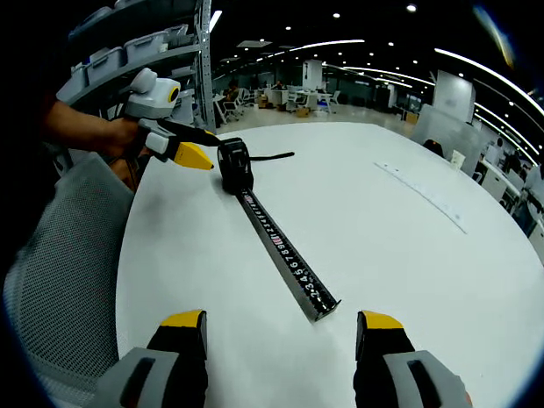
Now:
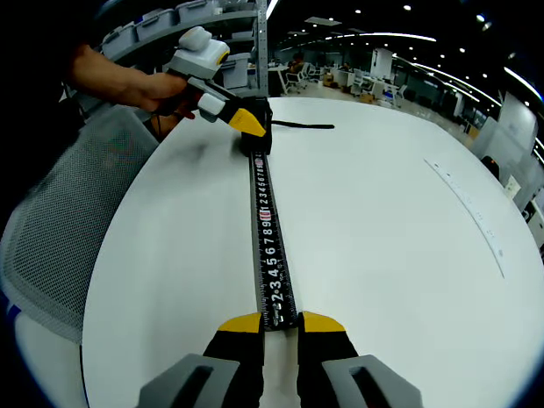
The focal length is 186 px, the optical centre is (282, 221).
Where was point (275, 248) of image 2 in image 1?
[297, 262]
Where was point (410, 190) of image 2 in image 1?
[369, 192]
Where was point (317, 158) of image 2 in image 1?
[290, 184]
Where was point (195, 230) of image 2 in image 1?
[216, 266]
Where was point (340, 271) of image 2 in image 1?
[342, 264]
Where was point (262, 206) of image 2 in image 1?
[271, 234]
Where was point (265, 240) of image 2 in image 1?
[286, 258]
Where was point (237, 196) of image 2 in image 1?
[240, 230]
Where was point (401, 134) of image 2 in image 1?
[348, 145]
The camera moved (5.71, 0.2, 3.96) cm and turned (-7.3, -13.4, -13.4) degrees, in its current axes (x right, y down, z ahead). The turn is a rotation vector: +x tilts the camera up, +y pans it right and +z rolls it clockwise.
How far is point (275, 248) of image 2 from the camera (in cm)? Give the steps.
In image 1: (297, 262)
Lens distortion: small
With the camera's turn undone = (297, 262) rotated by (7.3, 13.4, 13.4) degrees = (334, 247)
Parallax in x = 334 − 275 = 59 px
Pixels from centre = 334 − 282 = 52 px
Depth = (focal length × move right − pixels from centre × move ahead) ÷ parallax = (186 × 5.71 − 52 × 3.96) ÷ 59 = (1062.06 − 205.92) ÷ 59 = 856.14 ÷ 59 = 14.5 cm
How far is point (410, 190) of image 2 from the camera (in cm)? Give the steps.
In image 1: (369, 192)
Lens distortion: too large to triangulate
Estimated depth ≈ 23.3 cm
